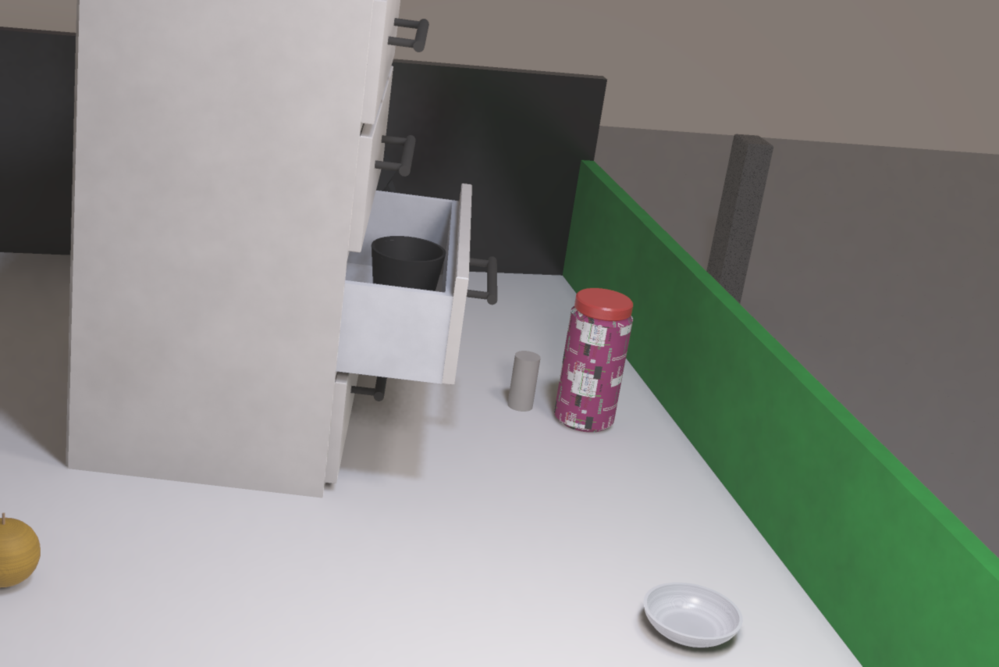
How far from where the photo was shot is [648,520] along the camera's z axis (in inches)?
58.21

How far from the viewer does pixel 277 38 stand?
49.48 inches

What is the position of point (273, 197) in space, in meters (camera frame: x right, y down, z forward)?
(-0.206, -0.124, 1.312)

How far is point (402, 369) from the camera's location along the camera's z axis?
1395 millimetres

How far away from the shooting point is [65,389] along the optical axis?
157.3cm

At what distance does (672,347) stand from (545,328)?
0.253 metres

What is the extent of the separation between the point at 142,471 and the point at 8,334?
370mm

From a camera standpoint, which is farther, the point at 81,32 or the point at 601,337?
the point at 601,337

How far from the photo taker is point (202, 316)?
4.448ft

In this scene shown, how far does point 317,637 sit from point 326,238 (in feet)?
1.188

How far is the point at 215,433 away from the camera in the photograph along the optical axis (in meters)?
1.402

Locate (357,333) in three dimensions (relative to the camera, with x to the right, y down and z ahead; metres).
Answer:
(-0.136, 0.000, 1.380)

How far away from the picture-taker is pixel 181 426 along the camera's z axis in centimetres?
140.0

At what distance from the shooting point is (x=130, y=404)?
1.390 m

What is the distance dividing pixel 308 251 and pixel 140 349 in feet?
0.629

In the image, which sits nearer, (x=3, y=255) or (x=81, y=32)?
(x=81, y=32)

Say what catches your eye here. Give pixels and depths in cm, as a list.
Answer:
- jar [594,360]: 161.1 cm

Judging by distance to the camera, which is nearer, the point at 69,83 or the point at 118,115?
the point at 118,115
